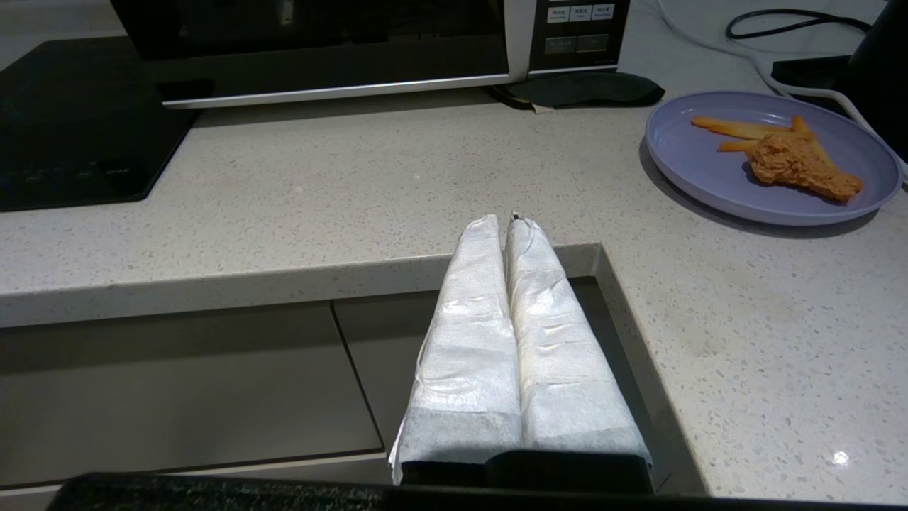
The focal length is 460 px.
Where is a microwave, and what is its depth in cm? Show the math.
Position in the image: (231, 52)
Edges: (139, 53), (618, 53)
Apparent size = 618 - 139 = 479 px
Physical size ≈ 48.2 cm
Distance from the camera = focal length * physical size / apparent size = 460 * 48.2 / 479 = 46.3 cm
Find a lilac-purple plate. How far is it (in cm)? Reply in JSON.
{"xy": [707, 172], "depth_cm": 40.9}
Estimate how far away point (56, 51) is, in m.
0.69
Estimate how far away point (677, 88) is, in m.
0.53
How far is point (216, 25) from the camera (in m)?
0.42
